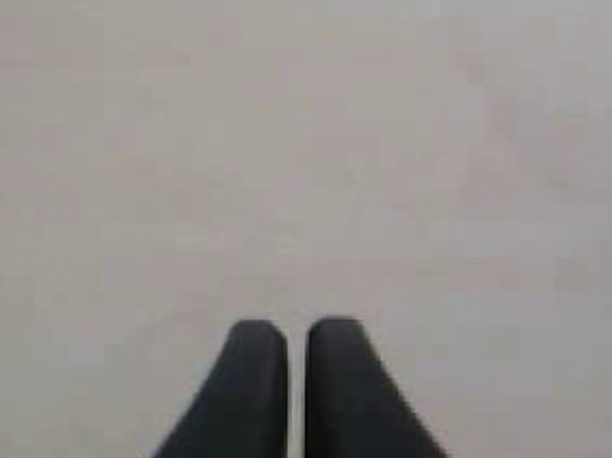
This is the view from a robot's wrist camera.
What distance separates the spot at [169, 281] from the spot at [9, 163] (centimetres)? ~9.2 cm
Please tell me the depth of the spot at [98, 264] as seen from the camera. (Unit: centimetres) ~37.1 cm
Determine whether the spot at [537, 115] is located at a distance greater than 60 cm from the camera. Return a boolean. false
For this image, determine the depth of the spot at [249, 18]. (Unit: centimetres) ~49.0 cm
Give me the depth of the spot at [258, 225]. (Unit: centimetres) ~38.6 cm
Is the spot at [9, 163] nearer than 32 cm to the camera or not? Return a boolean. false
